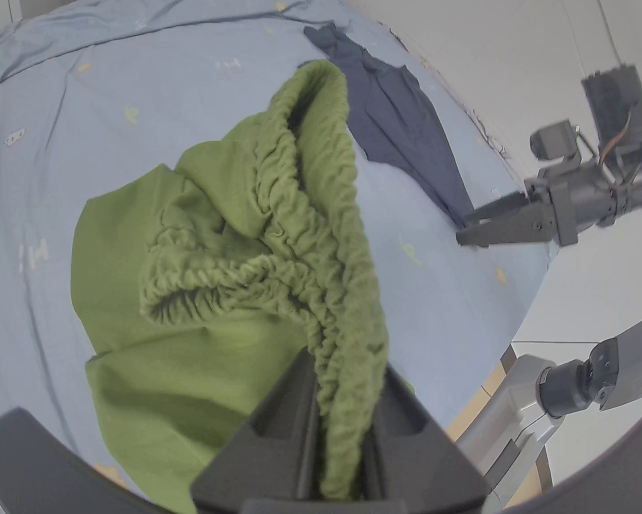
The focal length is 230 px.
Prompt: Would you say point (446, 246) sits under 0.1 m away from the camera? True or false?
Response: False

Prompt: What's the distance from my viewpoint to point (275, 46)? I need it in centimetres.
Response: 39.1 cm or so.

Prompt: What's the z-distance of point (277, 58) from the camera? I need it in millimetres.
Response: That's 376 mm.

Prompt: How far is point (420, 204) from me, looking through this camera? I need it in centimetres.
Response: That's 34.7 cm.

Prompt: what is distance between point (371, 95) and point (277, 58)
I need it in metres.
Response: Straight line: 0.218 m.

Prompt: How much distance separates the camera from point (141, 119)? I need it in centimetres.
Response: The camera is 24.4 cm from point (141, 119).

